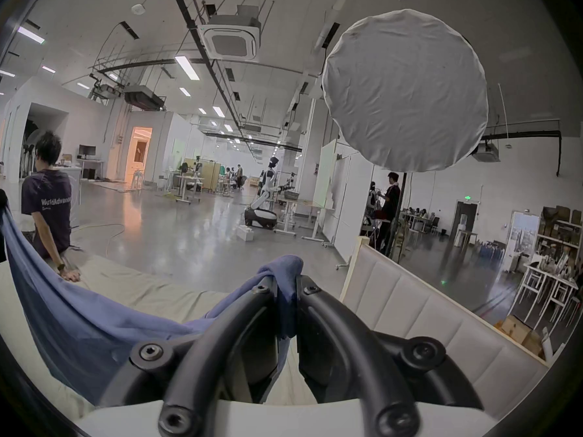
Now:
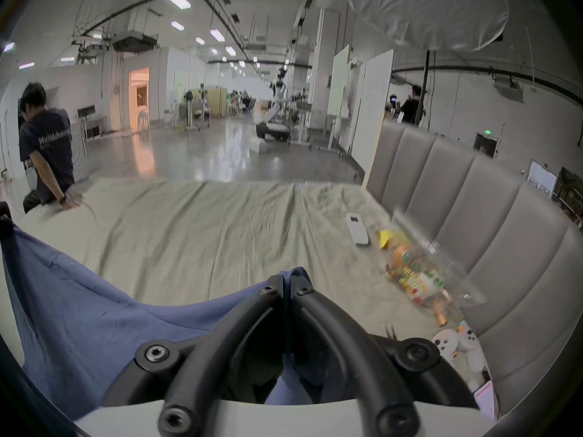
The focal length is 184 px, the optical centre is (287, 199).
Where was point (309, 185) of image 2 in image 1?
hidden
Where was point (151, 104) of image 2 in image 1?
[148, 164]
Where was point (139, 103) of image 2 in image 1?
[137, 159]
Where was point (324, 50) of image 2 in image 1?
[313, 136]
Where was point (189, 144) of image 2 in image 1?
[178, 216]
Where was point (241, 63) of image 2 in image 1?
[236, 140]
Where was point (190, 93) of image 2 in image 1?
[185, 164]
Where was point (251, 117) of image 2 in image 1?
[240, 195]
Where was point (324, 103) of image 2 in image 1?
[310, 191]
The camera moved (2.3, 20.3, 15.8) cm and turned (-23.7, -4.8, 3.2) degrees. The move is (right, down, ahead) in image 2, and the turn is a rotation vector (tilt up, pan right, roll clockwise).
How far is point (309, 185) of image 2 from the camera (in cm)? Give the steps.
Same point in image 1: hidden, so can't triangulate
Depth ≈ 84.1 cm
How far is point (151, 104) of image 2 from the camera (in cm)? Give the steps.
Same point in image 1: (148, 164)
Lens distortion: too large to triangulate
Depth ≈ 486.9 cm
